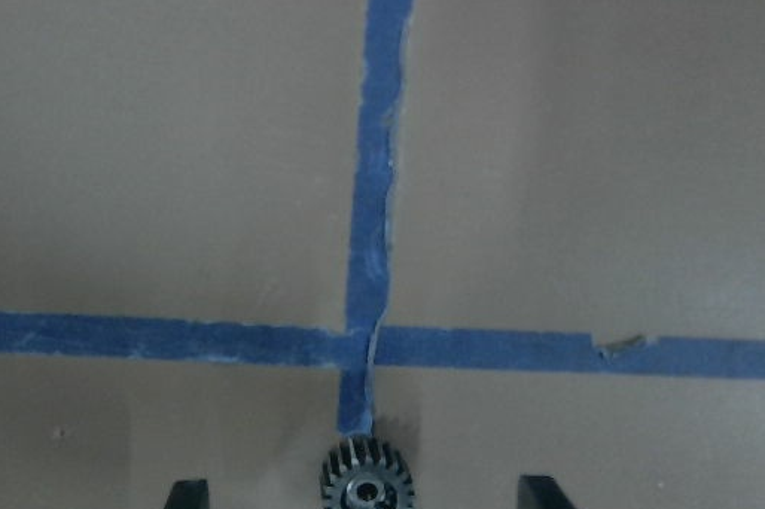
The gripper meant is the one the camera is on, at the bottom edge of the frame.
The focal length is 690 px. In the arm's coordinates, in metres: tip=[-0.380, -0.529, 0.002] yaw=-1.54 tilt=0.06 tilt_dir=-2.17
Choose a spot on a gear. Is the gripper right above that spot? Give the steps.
Gear: pixel (368, 494)
Where the gripper would land: (359, 500)
Gap right in the picture ≈ 0.002 m
Gap up in the picture ≈ 0.000 m
Picture right, in the arm's axes = (cos(yaw), sin(yaw)) = (cos(-1.54), sin(-1.54)) = (0.031, -1.000)
Picture up, in the arm's axes = (-sin(yaw), cos(yaw)) = (1.000, 0.031)
Move = gap right * picture right + gap up * picture up = 0.002 * (0.031, -1.000) + 0.000 * (1.000, 0.031) = (0.000, -0.002) m
New position = tip + move = (-0.380, -0.529) + (0.000, -0.002) = (-0.380, -0.531) m
Distance to move = sqrt(0.000^2 + (-0.002)^2) = 0.002 m
Lined up (within 0.02 m)? 0.002 < 0.02, so yes
